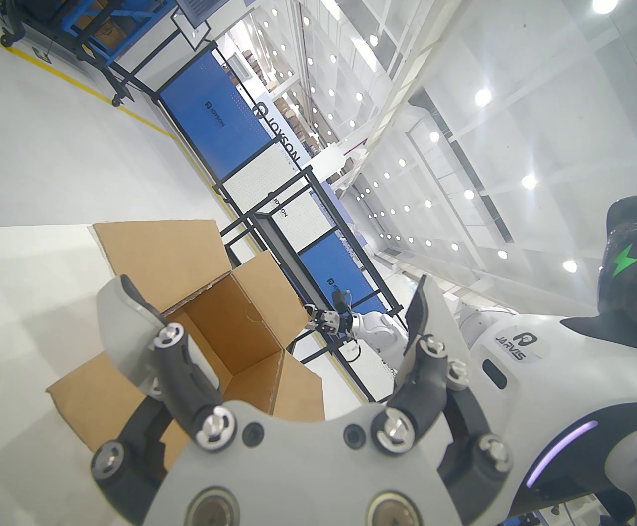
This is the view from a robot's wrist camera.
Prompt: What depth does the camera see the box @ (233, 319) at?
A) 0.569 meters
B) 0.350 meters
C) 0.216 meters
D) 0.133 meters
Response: A) 0.569 meters

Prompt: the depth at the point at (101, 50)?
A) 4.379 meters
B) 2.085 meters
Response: B) 2.085 meters

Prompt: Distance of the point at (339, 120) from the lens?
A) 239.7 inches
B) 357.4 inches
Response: A) 239.7 inches

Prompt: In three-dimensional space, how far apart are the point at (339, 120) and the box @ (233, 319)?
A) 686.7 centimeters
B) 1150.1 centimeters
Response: A) 686.7 centimeters

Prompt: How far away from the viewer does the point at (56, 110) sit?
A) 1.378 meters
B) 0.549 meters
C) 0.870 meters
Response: A) 1.378 meters

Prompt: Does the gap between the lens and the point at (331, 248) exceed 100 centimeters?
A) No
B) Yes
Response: B) Yes

